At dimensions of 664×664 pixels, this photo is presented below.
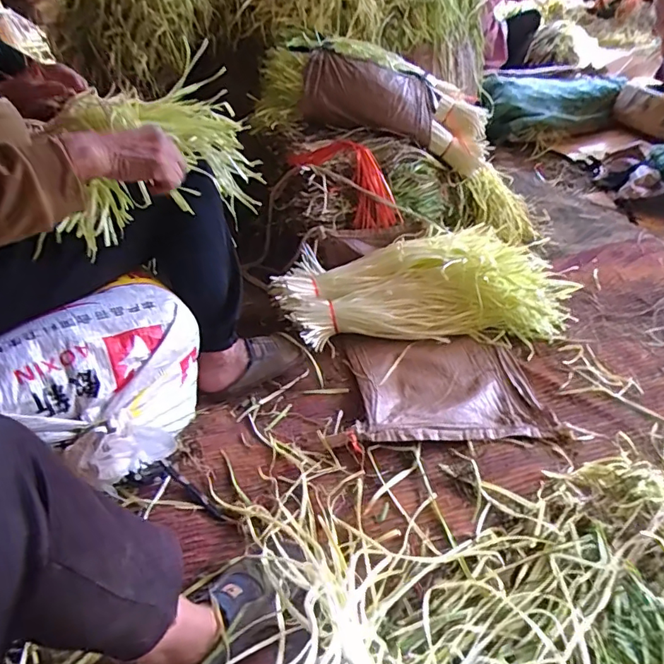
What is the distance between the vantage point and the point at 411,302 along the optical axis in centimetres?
106.2

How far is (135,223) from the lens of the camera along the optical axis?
80.5 cm

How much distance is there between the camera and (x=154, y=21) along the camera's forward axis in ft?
4.285

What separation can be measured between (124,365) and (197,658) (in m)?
0.394

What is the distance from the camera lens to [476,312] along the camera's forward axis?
1.048 meters

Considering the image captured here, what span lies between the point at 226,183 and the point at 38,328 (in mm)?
466

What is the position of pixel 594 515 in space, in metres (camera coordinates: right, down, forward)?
(0.373, 0.262, 0.709)

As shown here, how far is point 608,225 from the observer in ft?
4.733

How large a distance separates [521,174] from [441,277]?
974 millimetres

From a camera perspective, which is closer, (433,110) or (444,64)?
(433,110)

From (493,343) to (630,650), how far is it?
2.021ft

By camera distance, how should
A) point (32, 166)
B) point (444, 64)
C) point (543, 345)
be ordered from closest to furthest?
point (32, 166)
point (543, 345)
point (444, 64)

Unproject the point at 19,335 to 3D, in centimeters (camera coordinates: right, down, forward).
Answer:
(-43.8, 0.5, 70.0)

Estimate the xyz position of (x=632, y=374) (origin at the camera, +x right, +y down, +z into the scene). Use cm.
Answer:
(59.2, 8.4, 98.4)

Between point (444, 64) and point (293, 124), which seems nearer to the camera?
point (293, 124)

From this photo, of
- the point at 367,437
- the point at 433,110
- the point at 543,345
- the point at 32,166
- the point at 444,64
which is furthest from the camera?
the point at 444,64

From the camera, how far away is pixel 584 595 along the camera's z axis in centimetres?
60.3

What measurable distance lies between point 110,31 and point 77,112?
1.848 feet

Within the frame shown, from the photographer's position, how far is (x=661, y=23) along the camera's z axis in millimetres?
2066

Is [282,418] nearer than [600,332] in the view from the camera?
Yes

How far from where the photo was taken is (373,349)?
1.054m

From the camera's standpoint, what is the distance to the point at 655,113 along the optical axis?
200.2 cm

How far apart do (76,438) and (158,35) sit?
1.190 meters
